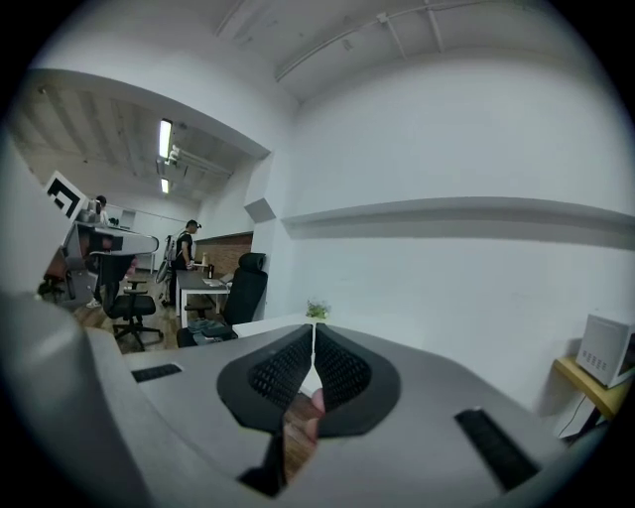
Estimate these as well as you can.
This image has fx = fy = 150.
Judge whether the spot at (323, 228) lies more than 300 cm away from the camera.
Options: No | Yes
No
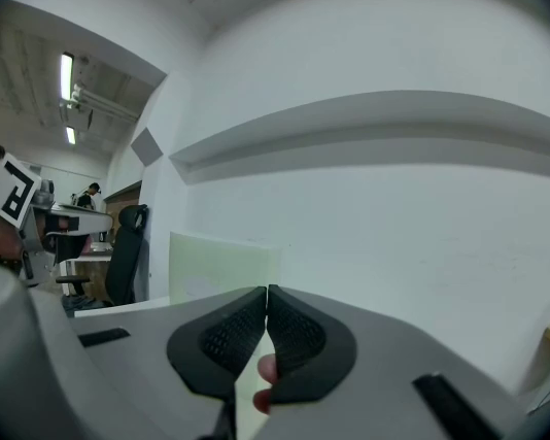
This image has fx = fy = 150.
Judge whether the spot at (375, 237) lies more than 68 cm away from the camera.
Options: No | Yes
No
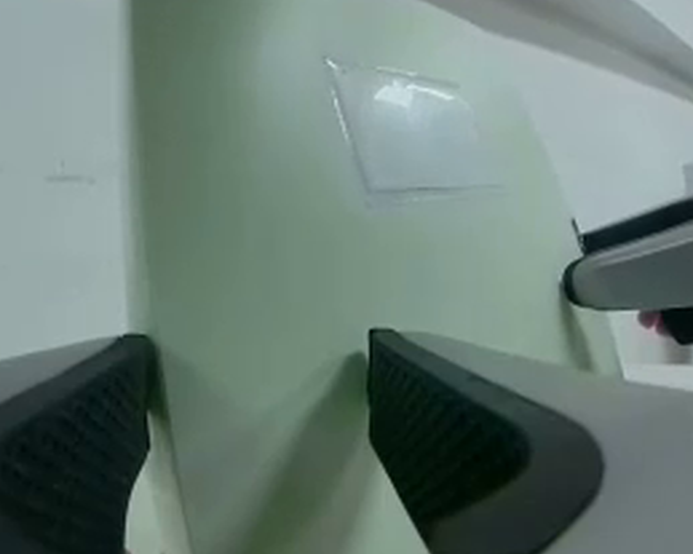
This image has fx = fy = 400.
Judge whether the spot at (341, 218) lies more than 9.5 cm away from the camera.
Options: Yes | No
Yes
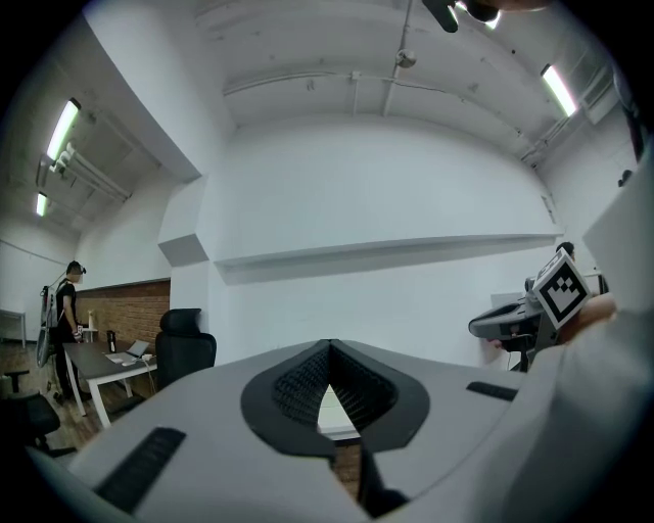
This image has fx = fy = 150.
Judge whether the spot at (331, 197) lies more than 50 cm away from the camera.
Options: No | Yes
Yes
